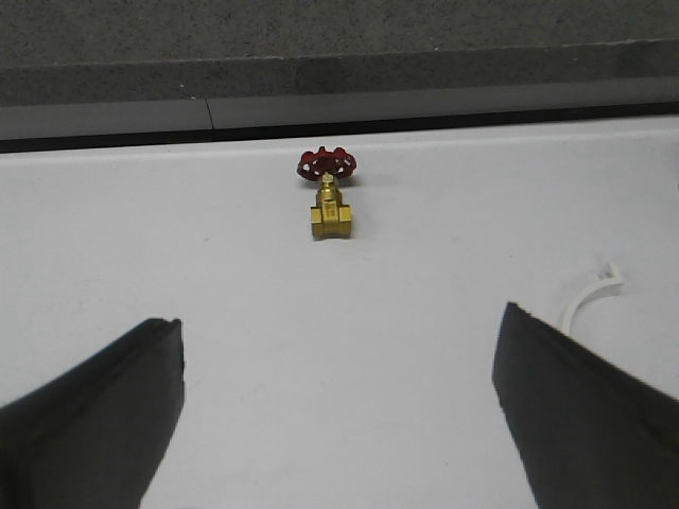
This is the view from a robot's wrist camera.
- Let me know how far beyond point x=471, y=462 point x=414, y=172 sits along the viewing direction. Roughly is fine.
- 148 mm
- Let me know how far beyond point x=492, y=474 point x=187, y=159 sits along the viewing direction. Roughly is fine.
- 162 mm
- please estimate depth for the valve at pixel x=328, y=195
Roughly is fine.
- 434 mm
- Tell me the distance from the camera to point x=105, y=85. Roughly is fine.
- 439 mm
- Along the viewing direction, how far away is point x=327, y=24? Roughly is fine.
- 453 mm
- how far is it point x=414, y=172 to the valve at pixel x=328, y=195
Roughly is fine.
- 97 mm
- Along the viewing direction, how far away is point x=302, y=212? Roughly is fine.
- 458 mm
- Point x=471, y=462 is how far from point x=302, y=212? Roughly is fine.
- 236 mm
